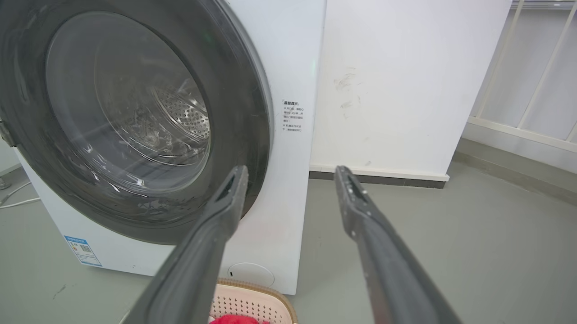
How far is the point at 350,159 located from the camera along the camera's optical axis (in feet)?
3.441

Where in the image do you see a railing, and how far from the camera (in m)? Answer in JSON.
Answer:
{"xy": [532, 90], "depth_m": 1.040}

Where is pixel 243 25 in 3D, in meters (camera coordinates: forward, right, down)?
(0.287, -0.058, -0.177)

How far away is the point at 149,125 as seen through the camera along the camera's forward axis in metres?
0.436

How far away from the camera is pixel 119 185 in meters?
0.431

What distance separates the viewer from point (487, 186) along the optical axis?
105.1 cm

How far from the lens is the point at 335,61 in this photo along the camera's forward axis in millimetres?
862

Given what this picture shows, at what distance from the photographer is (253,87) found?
0.893 feet

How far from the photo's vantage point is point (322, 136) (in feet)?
3.361

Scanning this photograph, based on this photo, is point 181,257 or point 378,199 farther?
point 378,199

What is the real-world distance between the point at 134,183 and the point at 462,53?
1077 millimetres

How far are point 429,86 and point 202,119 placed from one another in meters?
0.850

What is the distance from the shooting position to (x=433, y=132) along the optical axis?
36.09 inches

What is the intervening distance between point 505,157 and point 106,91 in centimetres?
174.0

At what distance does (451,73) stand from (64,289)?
1.406 m

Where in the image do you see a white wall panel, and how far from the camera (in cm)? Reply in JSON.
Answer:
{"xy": [405, 81], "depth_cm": 84.6}

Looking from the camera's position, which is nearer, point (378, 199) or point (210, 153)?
point (210, 153)

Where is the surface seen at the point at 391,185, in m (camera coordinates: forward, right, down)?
(1.053, 0.497, 0.122)

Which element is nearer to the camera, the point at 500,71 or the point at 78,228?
the point at 78,228
